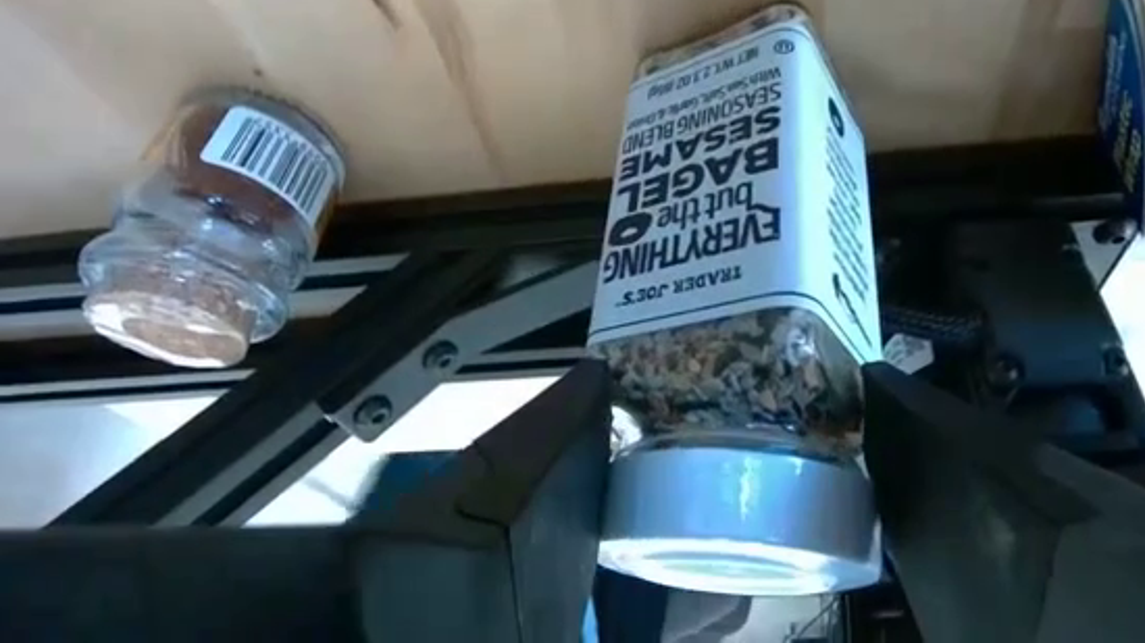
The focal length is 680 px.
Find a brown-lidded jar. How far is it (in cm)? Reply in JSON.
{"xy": [205, 248], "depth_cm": 14.1}
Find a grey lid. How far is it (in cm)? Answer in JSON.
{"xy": [740, 502], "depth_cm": 8.2}
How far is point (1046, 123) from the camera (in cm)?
17.3
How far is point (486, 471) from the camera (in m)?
0.07
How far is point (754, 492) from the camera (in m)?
0.08
